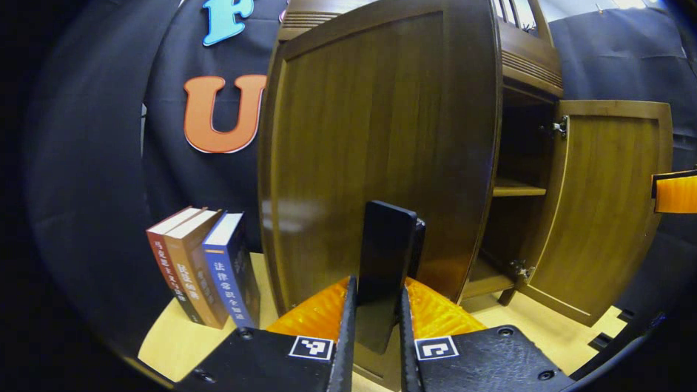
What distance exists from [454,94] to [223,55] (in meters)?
0.865

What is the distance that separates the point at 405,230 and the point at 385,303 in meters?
0.052

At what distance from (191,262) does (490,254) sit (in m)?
0.694

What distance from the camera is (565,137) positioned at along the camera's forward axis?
11.91 inches

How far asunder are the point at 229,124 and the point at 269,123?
53.2 centimetres

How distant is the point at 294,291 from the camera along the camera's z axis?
32.4cm

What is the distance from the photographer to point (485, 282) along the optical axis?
451 mm

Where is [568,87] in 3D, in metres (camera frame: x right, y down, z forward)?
(0.456, -0.250, 0.281)

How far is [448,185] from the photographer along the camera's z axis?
0.124 m

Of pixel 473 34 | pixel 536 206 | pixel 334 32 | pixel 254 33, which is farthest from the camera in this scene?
pixel 254 33

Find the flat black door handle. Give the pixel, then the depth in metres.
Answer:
[384, 274], 0.114 metres

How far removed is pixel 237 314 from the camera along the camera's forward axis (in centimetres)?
36.6

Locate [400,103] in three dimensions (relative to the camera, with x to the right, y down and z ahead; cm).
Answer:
(3.2, -6.5, 13.5)

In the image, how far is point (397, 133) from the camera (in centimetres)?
14.2

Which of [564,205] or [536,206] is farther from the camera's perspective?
[536,206]

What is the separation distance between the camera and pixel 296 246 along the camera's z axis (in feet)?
0.909

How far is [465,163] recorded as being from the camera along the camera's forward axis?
113 millimetres

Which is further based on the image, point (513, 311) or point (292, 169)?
point (513, 311)
